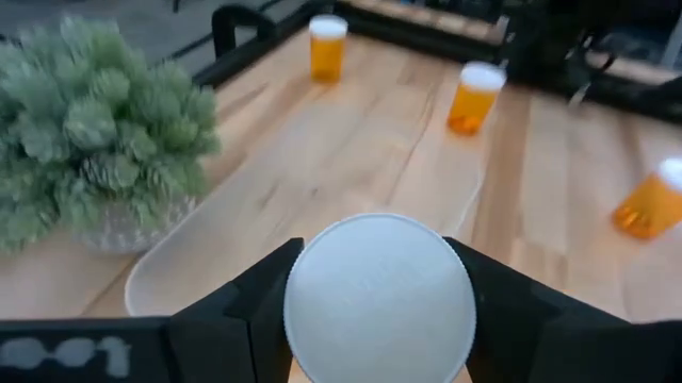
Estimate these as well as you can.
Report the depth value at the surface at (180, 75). I'd estimate 0.219 m.
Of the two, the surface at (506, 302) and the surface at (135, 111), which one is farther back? My answer is the surface at (135, 111).
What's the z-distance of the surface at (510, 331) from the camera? Around 0.066 m.
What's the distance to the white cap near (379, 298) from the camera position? Estimated at 0.081 m.
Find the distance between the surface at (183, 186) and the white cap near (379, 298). Close to 0.163 m.
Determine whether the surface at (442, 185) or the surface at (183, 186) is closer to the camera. Looks like the surface at (183, 186).
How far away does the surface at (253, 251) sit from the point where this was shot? The surface at (253, 251) sits about 0.269 m away.
